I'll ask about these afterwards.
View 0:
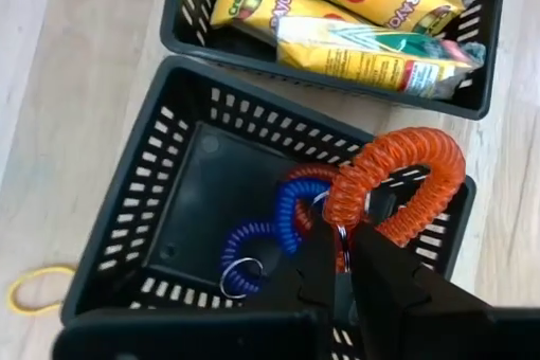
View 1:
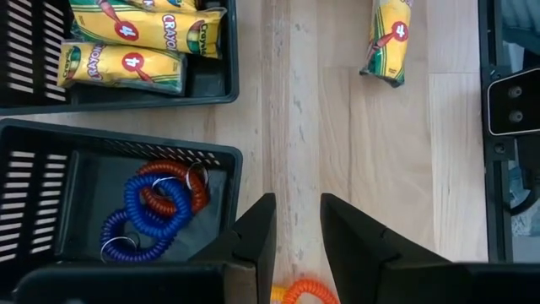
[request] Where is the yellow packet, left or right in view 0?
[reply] Right.
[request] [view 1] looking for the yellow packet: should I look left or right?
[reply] Left.
